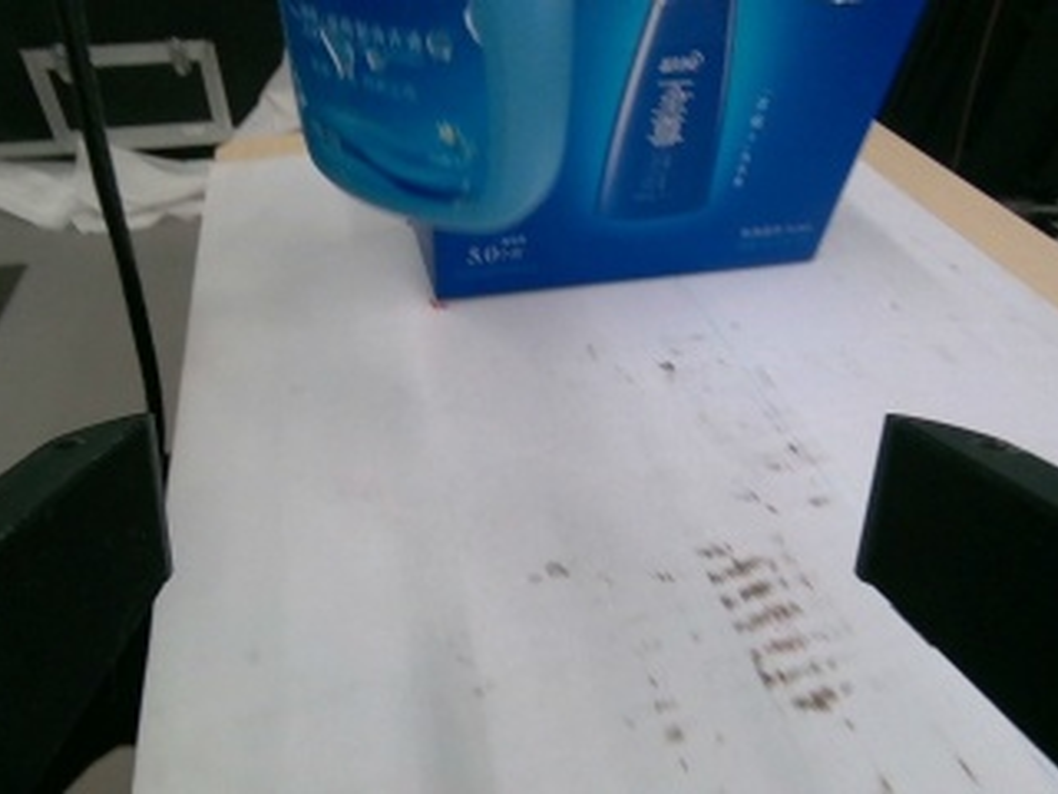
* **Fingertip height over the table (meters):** 0.175
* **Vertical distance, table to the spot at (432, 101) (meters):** 0.189
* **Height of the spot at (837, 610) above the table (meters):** 0.000
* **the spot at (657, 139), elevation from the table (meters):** 0.092
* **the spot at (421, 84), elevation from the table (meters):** 0.193
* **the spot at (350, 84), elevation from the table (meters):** 0.192
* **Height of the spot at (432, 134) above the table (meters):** 0.181
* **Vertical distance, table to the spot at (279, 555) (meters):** 0.000
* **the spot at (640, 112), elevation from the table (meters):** 0.107
